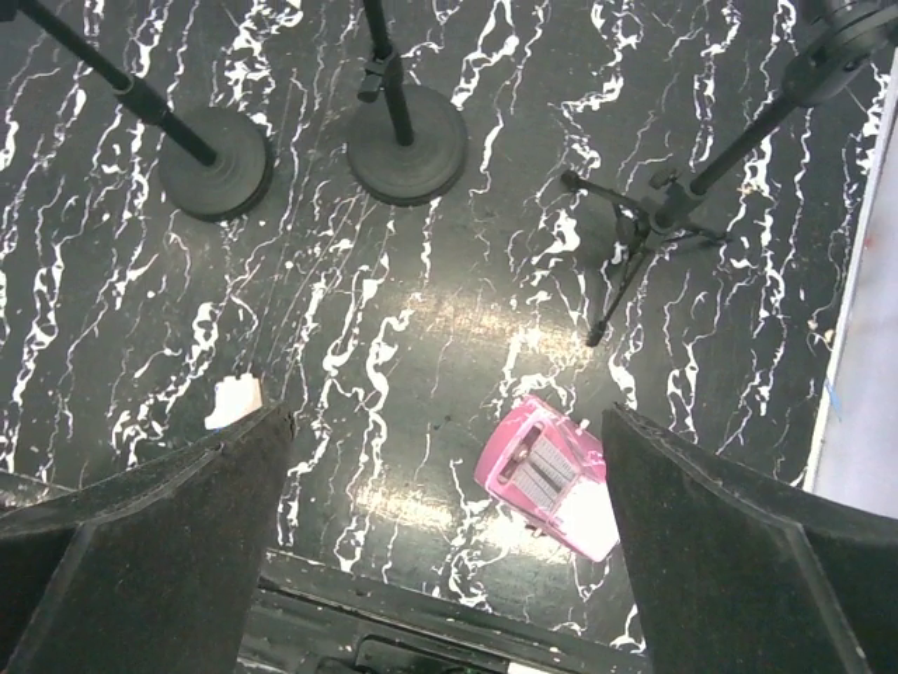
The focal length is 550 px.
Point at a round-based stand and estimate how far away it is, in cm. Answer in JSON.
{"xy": [403, 176], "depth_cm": 50.5}
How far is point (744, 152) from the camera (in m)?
0.29
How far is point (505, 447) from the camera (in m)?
0.43
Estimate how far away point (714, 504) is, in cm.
8.5
